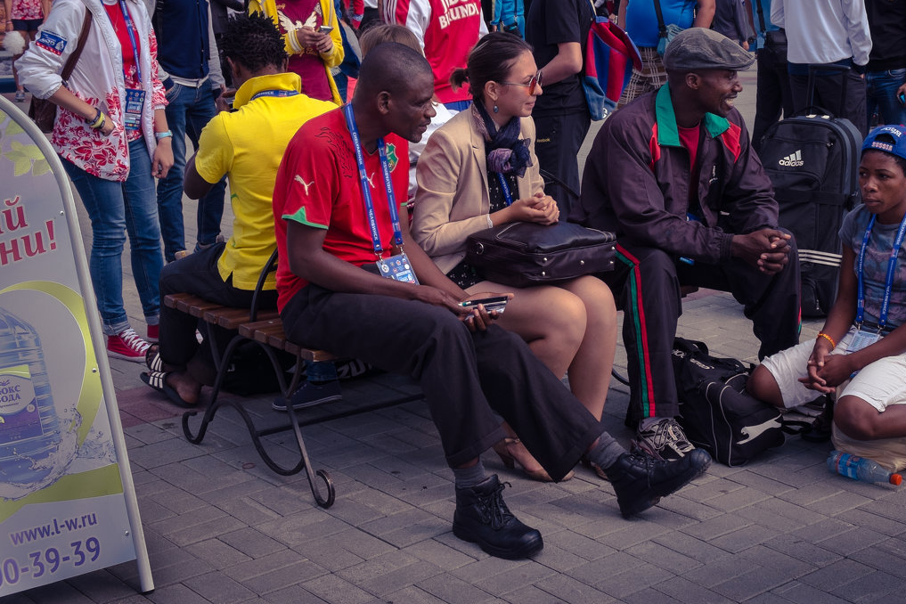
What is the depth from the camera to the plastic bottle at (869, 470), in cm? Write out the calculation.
Opposite edges: (827, 460), (902, 480)
Actual span across the line of sight ≈ 26.9 cm
Apparent span = √((902 - 827)² + (480 - 460)²) = 78 px
Focal length ≈ 1130 px
Depth = focal length · actual span / apparent span = 1130 · 26.9 / 78 = 389.7 cm
